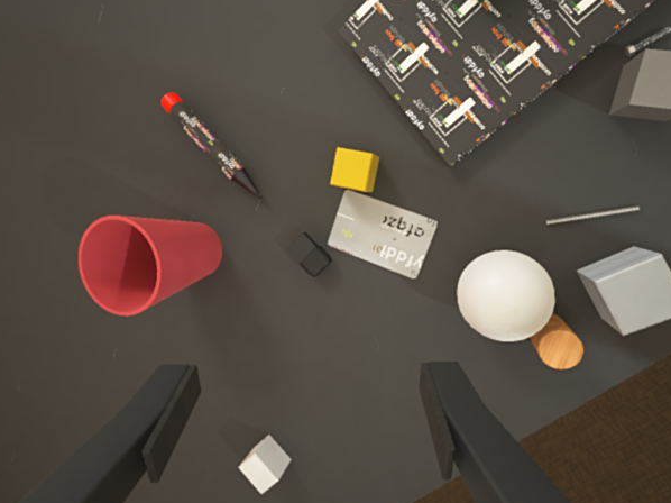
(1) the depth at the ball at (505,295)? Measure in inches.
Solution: 9.9 inches
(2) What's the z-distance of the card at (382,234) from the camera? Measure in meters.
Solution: 0.335 meters
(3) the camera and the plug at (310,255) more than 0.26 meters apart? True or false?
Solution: true
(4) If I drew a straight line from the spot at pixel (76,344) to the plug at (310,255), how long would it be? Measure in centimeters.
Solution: 32.7 centimeters
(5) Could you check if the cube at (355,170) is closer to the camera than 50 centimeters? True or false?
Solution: true
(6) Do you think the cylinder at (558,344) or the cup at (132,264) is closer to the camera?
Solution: the cylinder
